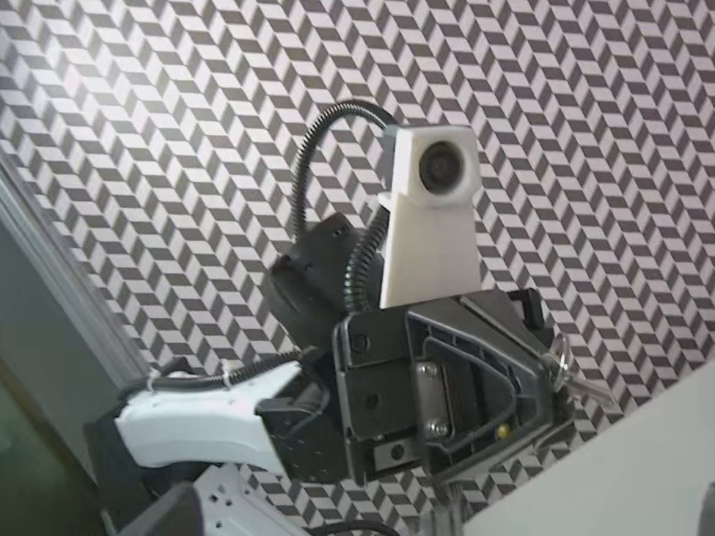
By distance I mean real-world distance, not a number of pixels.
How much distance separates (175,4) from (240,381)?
50.7 centimetres

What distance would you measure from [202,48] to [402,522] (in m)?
0.702

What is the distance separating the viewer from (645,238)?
2.170 feet

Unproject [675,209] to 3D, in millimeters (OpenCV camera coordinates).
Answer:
(468, -80, 648)

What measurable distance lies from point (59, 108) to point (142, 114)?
0.351 ft

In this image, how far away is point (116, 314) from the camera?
0.756 metres

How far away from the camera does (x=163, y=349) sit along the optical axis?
763 mm

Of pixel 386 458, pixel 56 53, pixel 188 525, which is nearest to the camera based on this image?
pixel 188 525

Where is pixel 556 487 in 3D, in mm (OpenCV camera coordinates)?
(266, 272, 635)

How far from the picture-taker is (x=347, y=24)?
0.646 m

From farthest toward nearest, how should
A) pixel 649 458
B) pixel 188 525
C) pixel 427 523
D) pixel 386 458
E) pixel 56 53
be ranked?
pixel 427 523
pixel 56 53
pixel 649 458
pixel 386 458
pixel 188 525

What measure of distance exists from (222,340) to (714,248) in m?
0.733

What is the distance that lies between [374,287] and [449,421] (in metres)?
0.070

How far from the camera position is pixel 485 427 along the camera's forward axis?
18.4 centimetres

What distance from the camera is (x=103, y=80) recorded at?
69.8 cm

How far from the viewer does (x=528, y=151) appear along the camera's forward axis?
0.653m

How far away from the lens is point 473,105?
2.127 ft

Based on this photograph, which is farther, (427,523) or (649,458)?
(427,523)

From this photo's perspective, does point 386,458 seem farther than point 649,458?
No

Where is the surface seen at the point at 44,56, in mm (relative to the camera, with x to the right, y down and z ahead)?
(-398, -262, 701)

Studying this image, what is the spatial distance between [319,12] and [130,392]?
476mm

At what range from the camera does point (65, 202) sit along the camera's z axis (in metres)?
0.735
